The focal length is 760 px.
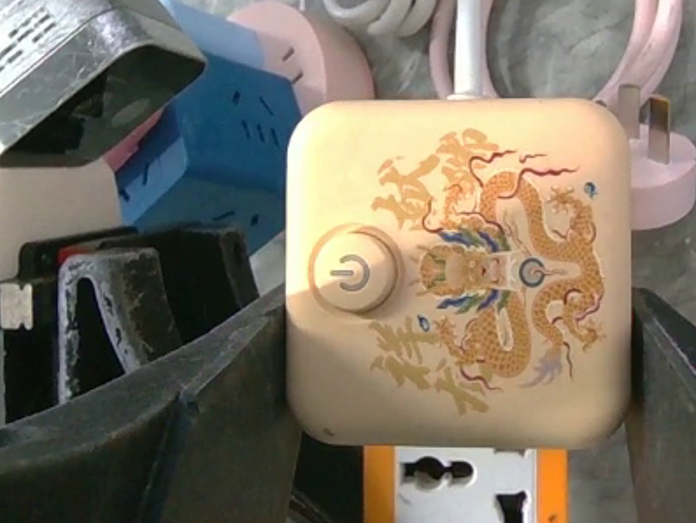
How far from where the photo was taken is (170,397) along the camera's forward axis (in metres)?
0.10

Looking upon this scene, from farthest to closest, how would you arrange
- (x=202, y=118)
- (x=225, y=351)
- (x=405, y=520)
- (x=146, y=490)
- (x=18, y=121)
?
1. (x=202, y=118)
2. (x=405, y=520)
3. (x=18, y=121)
4. (x=225, y=351)
5. (x=146, y=490)

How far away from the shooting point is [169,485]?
3.60 inches

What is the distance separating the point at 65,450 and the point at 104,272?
88 millimetres

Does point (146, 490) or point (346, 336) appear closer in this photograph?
point (146, 490)

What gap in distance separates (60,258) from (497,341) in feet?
0.36

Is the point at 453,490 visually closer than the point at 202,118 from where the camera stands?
Yes

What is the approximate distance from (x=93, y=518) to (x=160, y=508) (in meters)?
0.01

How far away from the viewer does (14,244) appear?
178mm

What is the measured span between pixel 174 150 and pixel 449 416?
0.558 feet

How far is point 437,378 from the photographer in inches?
4.74

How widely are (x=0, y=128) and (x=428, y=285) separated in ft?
0.32

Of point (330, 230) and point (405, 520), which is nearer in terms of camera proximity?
point (330, 230)

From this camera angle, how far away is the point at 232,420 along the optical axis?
0.362 feet

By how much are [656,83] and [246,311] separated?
6.34 inches

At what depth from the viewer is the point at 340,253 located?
0.12m

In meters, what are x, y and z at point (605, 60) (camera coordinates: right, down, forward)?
(0.087, -0.068, 0.245)

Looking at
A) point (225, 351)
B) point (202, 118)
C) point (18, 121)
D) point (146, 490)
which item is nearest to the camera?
point (146, 490)

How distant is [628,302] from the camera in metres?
0.12

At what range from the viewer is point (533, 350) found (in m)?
0.12

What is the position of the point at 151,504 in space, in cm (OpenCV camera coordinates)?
(-2.0, 2.5, 8.8)

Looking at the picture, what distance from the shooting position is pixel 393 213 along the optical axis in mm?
121

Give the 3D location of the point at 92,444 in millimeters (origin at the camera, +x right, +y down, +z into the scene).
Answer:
(-24, 17, 80)
